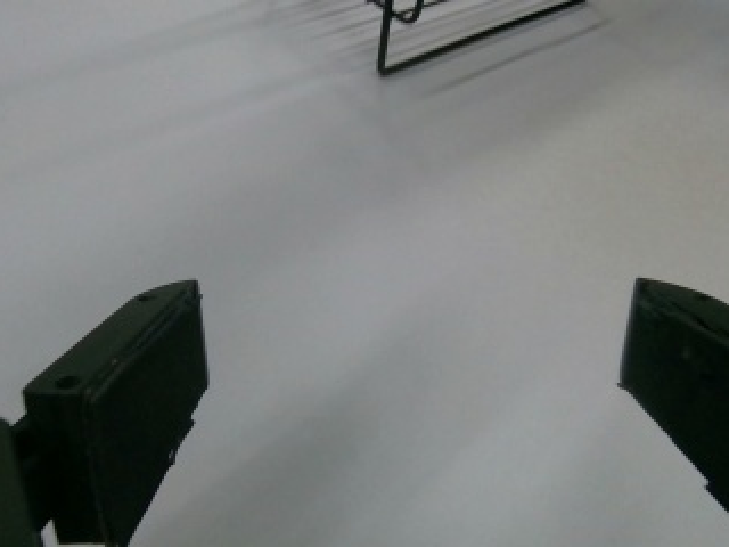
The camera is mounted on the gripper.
1. Does the spot at (552, 192) lie farther from the camera than the spot at (381, 283)? (yes/no)
Yes.
2. Estimate the distance from the camera to the spot at (308, 39). I need it in cm. Tell me briefly.
I'd estimate 28.1 cm.
3. How far off is the spot at (552, 192) from the spot at (308, 39)? I need it in cm. Tell me briefly.
Close to 16.2 cm.
4. Of the spot at (447, 162) and the spot at (454, 272), which sits deeper in the scene? Tell me briefly.
The spot at (447, 162) is further away.
5. Say how far the spot at (381, 283) is from the spot at (454, 272). I need it in cm. Tell me briefly.
Just about 2.9 cm.
6. Depth to the spot at (477, 217), please. I need it in cm. Tell me briefly.
About 21.1 cm.
7. How far would I have to move to get from the spot at (477, 217) to the spot at (686, 283) in a straight line? I need it in cm. Tell me briefly.
It comes to 8.8 cm.
8. What is the distance between the camera and the spot at (686, 283)? I need it in cm. Tell me briefly.
20.0 cm, roughly.
